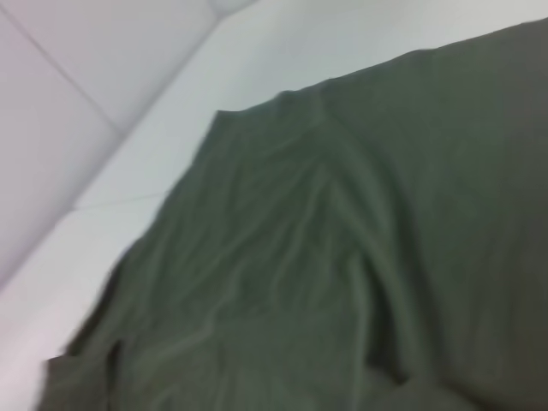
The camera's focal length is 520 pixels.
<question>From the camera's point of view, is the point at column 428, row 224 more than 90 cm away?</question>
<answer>No.</answer>
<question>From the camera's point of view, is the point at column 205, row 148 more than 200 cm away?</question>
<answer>No.</answer>
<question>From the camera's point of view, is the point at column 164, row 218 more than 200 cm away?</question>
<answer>No.</answer>
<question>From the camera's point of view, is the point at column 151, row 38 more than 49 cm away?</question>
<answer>Yes.</answer>
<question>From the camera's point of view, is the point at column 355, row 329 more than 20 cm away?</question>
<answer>Yes.</answer>
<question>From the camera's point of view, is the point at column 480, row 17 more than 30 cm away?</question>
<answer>Yes.</answer>
